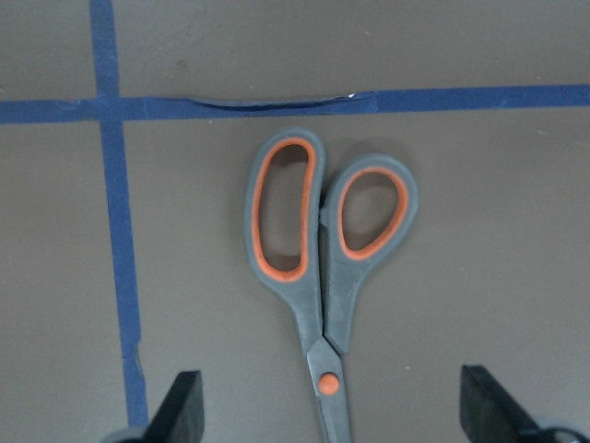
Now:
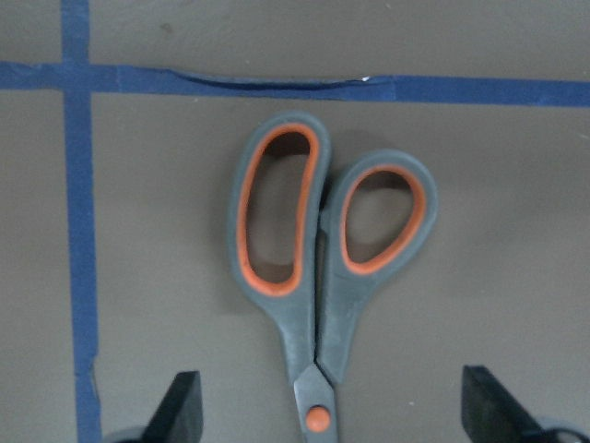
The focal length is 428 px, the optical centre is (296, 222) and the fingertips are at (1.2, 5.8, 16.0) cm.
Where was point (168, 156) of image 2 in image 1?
[190, 170]
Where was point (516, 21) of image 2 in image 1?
[476, 38]
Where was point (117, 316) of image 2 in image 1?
[155, 306]
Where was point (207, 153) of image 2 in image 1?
[223, 166]
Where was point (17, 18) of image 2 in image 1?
[57, 63]
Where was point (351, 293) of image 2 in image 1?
[350, 275]
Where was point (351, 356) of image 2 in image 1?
[353, 329]
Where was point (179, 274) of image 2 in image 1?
[205, 268]
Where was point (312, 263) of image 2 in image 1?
[315, 253]
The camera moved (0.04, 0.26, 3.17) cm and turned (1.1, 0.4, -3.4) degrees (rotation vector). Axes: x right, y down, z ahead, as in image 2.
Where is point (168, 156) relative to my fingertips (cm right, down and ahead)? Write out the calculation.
In image 1: (190, 170)
Lens distortion: small
With the camera's turn undone = (190, 170) rotated by (-1.1, -0.4, 3.4) degrees = (190, 172)
Parallax in x = 190 - 168 = 22 px
Pixels from centre = 190 - 296 = -106 px
Depth = (focal length × move right - pixels from centre × move ahead) / parallax = (428 × 0.04 - (-106) × 3.17) / 22 = (17.12 - (-336.02)) / 22 = 353.14 / 22 = 16.1 cm
Right of the camera = (x - centre x) × depth / focal length = (168 - 296) × 16.1 / 428 = -4.8 cm
Down from the camera = (y - centre y) × depth / focal length = (156 - 222) × 16.1 / 428 = -2.5 cm
Offset = (right, down, depth) - fingertips = (-4.8, -2.5, 16.1) - (1.2, 5.8, 16.0) = (-6.0, -8.3, 0.1) cm
Would the fingertips close on that exact spot? no
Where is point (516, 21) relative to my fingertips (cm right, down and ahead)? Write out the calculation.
In image 1: (476, 38)
Lens distortion: small
With the camera's turn undone = (476, 38) rotated by (-1.1, -0.4, 3.4) degrees = (481, 59)
Parallax in y = 59 - 21 = 38 px
Pixels from centre = 59 - 222 = -163 px
Depth = (focal length × move down - pixels from centre × move ahead) / parallax = (428 × 0.26 - (-163) × 3.17) / 38 = (111.28 - (-516.71)) / 38 = 627.99 / 38 = 16.5 cm
Right of the camera = (x - centre x) × depth / focal length = (516 - 296) × 16.5 / 428 = 8.5 cm
Down from the camera = (y - centre y) × depth / focal length = (21 - 222) × 16.5 / 428 = -7.7 cm
Offset = (right, down, depth) - fingertips = (8.5, -7.7, 16.5) - (1.2, 5.8, 16.0) = (7.3, -13.5, 0.5) cm
Would the fingertips close on that exact spot? no
